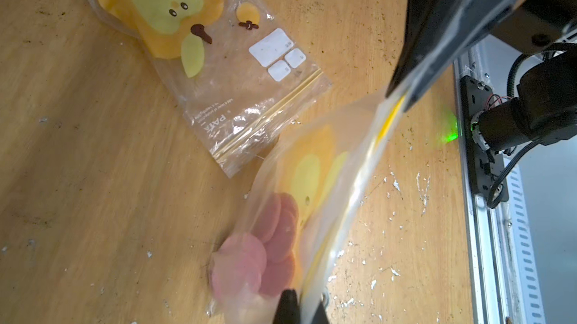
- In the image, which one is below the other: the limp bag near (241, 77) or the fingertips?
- In the image, the fingertips are below the limp bag near (241, 77).
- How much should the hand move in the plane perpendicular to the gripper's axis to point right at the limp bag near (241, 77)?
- Jog 61 mm left and 27 mm up.
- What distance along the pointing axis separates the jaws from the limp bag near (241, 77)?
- 236 mm more.
